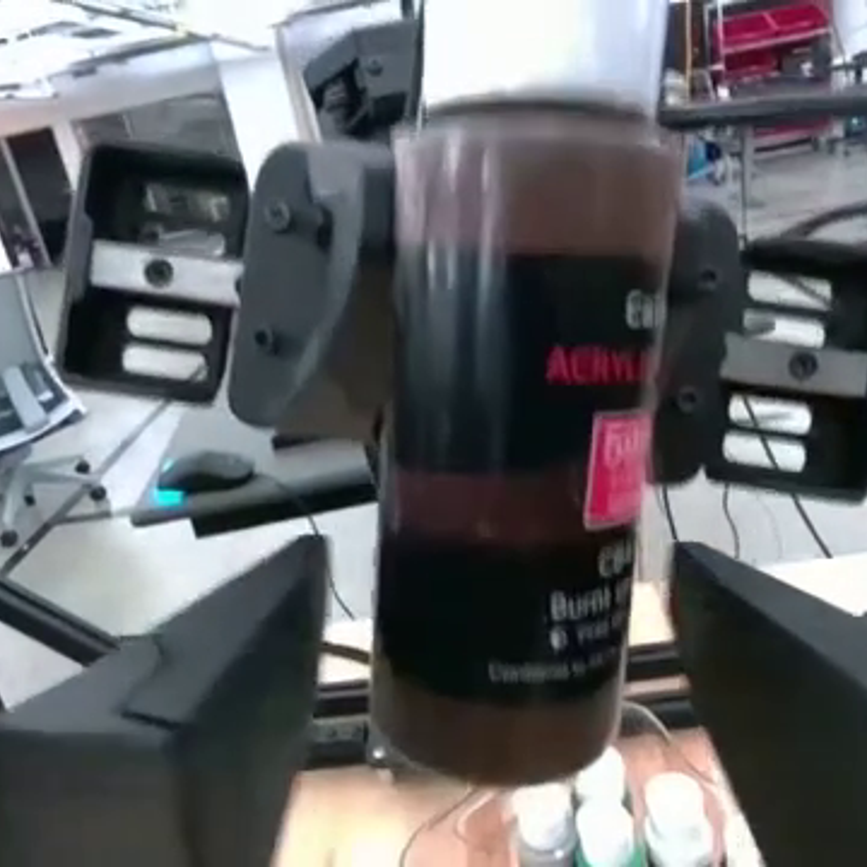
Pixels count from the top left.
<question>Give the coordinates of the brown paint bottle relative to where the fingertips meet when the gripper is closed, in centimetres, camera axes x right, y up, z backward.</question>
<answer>(0.1, 4.9, 2.3)</answer>
